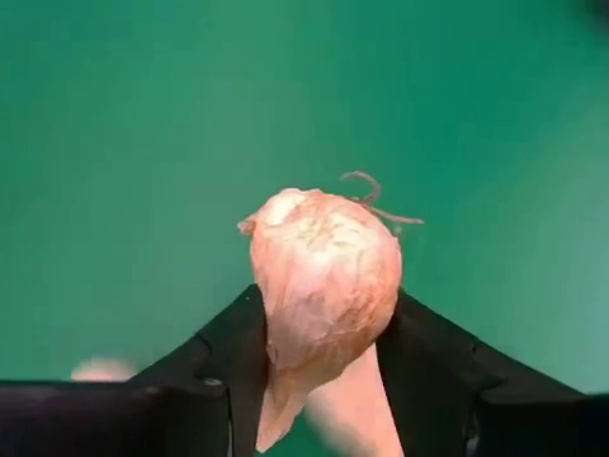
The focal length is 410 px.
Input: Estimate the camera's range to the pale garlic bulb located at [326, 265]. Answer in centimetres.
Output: 8.1 cm
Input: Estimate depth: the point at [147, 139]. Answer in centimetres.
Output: 19.3 cm
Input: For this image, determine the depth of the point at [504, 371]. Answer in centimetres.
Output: 6.6 cm
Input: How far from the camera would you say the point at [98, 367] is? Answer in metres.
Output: 0.151 m
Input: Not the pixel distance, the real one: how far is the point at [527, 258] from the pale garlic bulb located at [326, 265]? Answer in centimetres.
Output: 16.6 cm
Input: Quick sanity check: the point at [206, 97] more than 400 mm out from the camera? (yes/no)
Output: no
